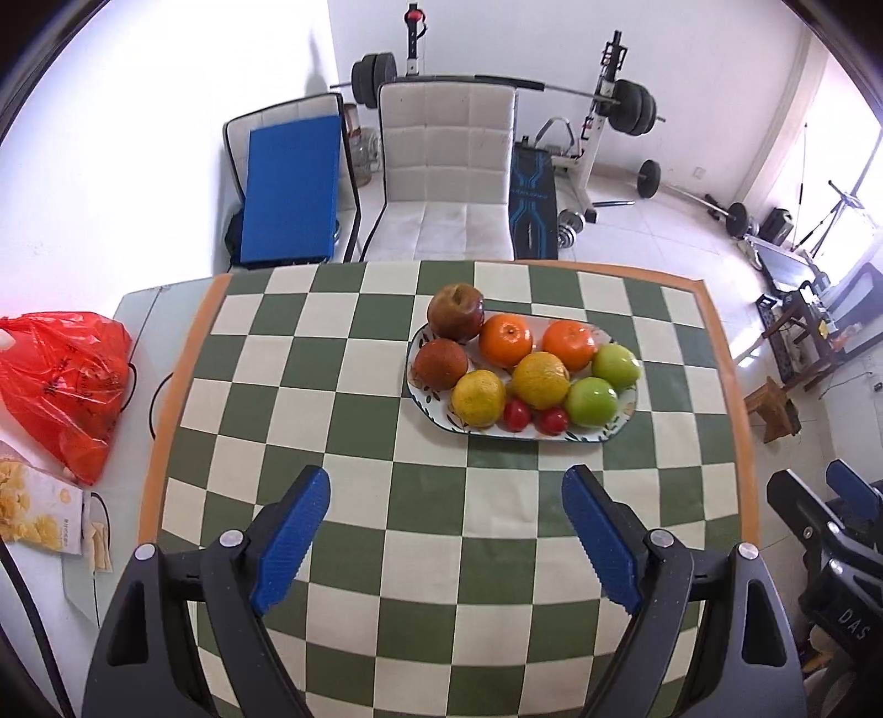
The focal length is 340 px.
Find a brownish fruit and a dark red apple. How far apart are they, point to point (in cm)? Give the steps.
Brownish fruit: pixel (440, 363), depth ≈ 35.2 cm
Dark red apple: pixel (456, 311), depth ≈ 35.5 cm
Gap in the image plane ≈ 5.8 cm
Depth gap = 35.5 - 35.2 = 0.3 cm
Total distance = √(gap in the image plane² + depth gap²) = √(5.8² + 0.3²) = 5.8 cm
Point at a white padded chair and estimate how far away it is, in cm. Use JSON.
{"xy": [447, 183], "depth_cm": 95.9}
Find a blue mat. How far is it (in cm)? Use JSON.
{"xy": [290, 194], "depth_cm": 79.7}
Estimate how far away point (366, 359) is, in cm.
41.7
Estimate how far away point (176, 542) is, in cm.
30.1
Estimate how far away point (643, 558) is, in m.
0.07
